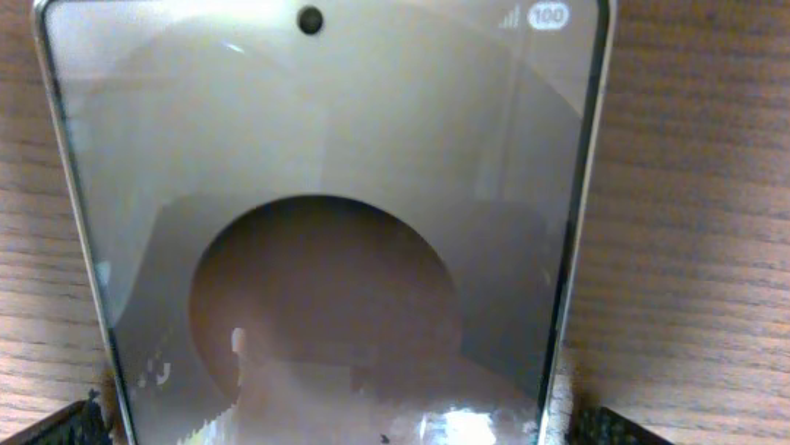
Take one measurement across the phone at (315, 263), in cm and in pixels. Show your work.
True size ~ 8.2 cm
Opposite edges: (88, 263), (572, 263)
Apparent size = 572 - 88 = 484 px
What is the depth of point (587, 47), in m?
0.066
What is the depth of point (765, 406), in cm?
9.1
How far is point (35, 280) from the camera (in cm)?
8.8
